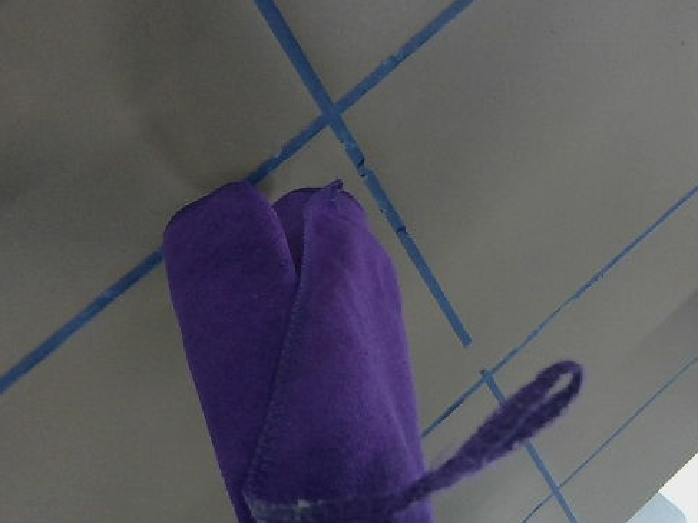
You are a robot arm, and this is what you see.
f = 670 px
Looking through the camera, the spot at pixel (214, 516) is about 60.7 centimetres away.
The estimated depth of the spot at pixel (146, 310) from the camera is 45.4 centimetres.
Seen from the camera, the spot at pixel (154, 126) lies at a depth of 39.1 centimetres.
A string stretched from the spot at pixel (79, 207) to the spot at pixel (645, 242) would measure 62.5 centimetres.
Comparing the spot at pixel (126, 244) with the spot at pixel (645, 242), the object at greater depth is the spot at pixel (645, 242).
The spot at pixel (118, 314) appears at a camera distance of 44.4 centimetres.
